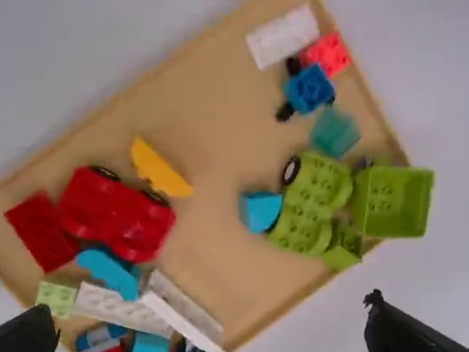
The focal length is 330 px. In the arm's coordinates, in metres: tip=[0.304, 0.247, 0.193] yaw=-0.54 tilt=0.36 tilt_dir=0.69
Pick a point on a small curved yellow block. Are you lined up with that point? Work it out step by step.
Small curved yellow block: at (159, 168)
Spot straight below the gripper: (182, 212)
Error right in the picture ≈ -0.019 m
Error up in the picture ≈ 0.042 m
Picture right, in the arm's axes = (cos(yaw), sin(yaw)) = (cos(-0.54), sin(-0.54)) = (0.858, -0.514)
Picture up, in the arm's axes = (-sin(yaw), cos(yaw)) = (0.514, 0.858)
Move = error right * picture right + error up * picture up = -0.019 * (0.858, -0.514) + 0.042 * (0.514, 0.858) = (0.005, 0.046) m
New position = tip + move = (0.304, 0.247) + (0.005, 0.046) = (0.309, 0.293) m
Length of the move = sqrt(0.005^2 + 0.046^2) = 0.046 m
Lined up (within 0.02 m)? 0.046 >= 0.02, so no
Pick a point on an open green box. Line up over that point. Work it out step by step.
Open green box: at (392, 201)
Spot straight below the gripper: (182, 212)
Error right in the picture ≈ 0.198 m
Error up in the picture ≈ 0.010 m
Picture right, in the arm's axes = (cos(yaw), sin(yaw)) = (cos(-0.54), sin(-0.54)) = (0.858, -0.514)
Picture up, in the arm's axes = (-sin(yaw), cos(yaw)) = (0.514, 0.858)
Move = error right * picture right + error up * picture up = 0.198 * (0.858, -0.514) + 0.010 * (0.514, 0.858) = (0.175, -0.093) m
New position = tip + move = (0.304, 0.247) + (0.175, -0.093) = (0.479, 0.154) m
Length of the move = sqrt(0.175^2 + (-0.093)^2) = 0.198 m
Lined up already (within 0.02 m)? 0.198 >= 0.02, so no
